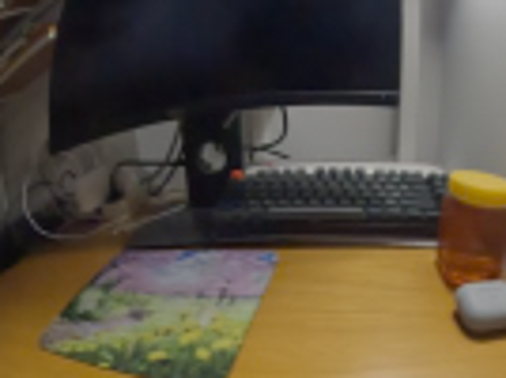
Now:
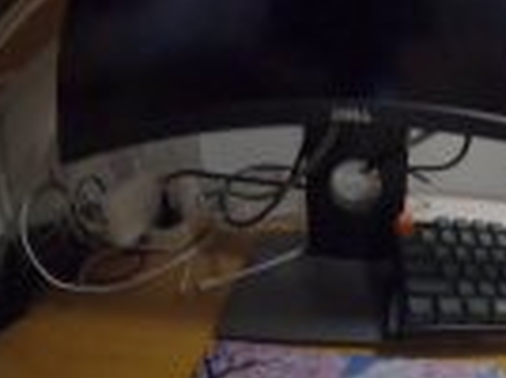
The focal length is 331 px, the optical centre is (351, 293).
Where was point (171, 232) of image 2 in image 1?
[115, 205]
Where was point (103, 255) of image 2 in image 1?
[71, 222]
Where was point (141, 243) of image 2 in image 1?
[96, 214]
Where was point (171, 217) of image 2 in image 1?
[116, 195]
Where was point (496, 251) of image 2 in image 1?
[289, 183]
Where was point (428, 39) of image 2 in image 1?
[212, 64]
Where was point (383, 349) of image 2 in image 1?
[207, 245]
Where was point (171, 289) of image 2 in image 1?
[108, 234]
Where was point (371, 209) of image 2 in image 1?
[220, 172]
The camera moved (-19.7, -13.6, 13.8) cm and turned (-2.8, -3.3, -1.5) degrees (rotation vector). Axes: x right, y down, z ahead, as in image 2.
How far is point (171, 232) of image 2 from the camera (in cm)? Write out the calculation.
In image 1: (115, 205)
Lens distortion: too large to triangulate
Depth ≈ 40.4 cm
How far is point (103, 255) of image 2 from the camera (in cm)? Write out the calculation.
In image 1: (71, 222)
Lens distortion: too large to triangulate
Depth ≈ 41.1 cm
